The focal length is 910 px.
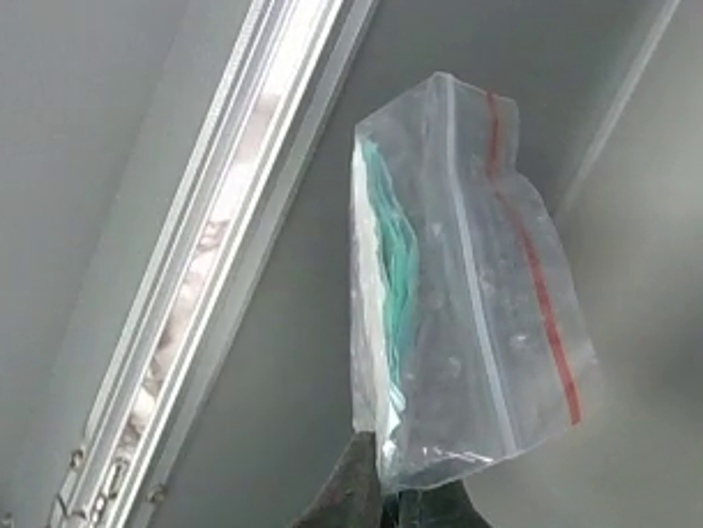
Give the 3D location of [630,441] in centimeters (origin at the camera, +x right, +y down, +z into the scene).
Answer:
(7.8, 5.0, 24.5)

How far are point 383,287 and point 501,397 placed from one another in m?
0.023

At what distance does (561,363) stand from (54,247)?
0.339ft

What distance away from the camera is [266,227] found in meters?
0.187

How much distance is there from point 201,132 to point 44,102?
2.9 cm

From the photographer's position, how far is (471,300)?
129 millimetres

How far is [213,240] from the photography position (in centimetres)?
18.6

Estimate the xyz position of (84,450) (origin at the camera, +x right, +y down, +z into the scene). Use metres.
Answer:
(-0.058, 0.041, 0.200)

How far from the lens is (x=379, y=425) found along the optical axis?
124 mm

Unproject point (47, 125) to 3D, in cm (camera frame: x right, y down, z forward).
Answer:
(-5.5, -2.5, 17.3)

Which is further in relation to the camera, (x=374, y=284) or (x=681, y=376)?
(x=681, y=376)

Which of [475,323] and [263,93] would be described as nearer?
[475,323]

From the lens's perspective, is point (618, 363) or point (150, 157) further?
point (618, 363)

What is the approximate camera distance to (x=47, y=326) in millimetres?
189

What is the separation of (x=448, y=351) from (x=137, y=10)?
9.2cm

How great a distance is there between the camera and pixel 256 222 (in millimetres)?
186

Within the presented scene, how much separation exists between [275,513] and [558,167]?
12.2 cm

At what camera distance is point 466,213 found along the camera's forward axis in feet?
0.450

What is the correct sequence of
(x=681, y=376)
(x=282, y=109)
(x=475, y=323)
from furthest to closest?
(x=681, y=376) > (x=282, y=109) > (x=475, y=323)

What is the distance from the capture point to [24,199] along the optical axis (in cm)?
17.6

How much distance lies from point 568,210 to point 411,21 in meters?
0.098

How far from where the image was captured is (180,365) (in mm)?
192

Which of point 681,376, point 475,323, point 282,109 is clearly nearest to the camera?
point 475,323
